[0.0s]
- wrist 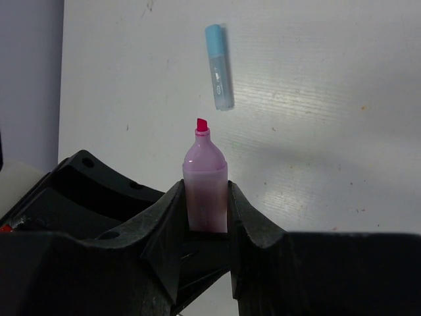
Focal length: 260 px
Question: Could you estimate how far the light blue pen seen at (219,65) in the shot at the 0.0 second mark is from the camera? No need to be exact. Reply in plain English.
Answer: Maybe 364 millimetres.

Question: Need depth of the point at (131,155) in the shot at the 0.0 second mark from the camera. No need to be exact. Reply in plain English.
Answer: I'd say 484 millimetres.

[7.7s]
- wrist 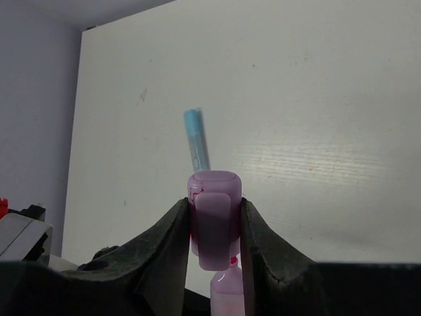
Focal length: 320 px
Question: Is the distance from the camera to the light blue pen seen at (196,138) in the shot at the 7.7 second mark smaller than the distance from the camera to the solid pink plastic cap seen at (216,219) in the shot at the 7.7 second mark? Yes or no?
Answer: no

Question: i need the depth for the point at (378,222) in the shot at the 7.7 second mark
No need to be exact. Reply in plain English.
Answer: Depth: 354 millimetres.

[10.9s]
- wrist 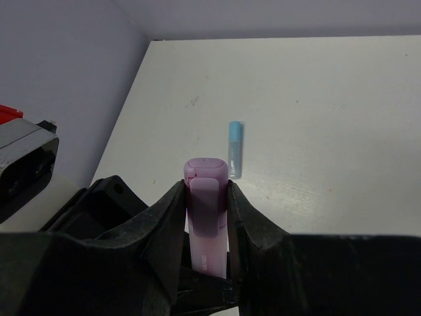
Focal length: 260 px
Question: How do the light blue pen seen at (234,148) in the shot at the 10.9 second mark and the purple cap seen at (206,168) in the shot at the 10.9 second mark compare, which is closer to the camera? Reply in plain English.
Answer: The purple cap, I think.

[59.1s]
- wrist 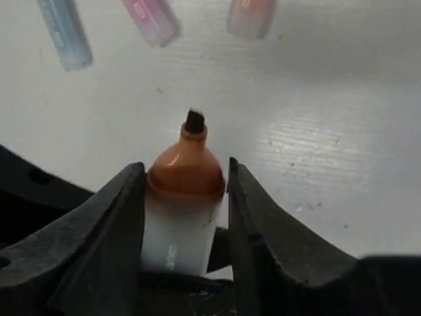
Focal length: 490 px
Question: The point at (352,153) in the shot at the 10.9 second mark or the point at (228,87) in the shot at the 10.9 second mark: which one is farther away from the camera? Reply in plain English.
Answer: It would be the point at (228,87) in the shot at the 10.9 second mark.

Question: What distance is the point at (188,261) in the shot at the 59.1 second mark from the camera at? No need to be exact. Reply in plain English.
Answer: It's 164 millimetres away.

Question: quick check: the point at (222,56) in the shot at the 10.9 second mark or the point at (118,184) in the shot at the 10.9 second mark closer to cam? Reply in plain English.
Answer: The point at (118,184) in the shot at the 10.9 second mark, by the look of it.

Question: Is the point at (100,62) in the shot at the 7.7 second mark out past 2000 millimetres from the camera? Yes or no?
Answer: no

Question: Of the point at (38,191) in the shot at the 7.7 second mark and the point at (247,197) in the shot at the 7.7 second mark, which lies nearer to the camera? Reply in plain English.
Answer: The point at (247,197) in the shot at the 7.7 second mark, by the look of it.

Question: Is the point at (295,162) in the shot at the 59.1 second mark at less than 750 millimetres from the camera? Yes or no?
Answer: yes

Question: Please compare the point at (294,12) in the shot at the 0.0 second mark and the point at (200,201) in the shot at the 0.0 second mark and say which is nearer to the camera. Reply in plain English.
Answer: Going with the point at (200,201) in the shot at the 0.0 second mark.

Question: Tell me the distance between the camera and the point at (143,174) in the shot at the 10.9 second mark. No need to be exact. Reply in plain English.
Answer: Approximately 636 millimetres.

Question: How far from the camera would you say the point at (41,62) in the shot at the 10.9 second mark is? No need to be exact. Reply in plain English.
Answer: It's about 586 millimetres away.

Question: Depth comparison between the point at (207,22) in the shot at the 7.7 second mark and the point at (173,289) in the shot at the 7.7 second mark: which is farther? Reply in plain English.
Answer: The point at (207,22) in the shot at the 7.7 second mark, it's more distant.

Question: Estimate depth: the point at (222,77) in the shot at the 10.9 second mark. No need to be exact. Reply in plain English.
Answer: 609 millimetres.

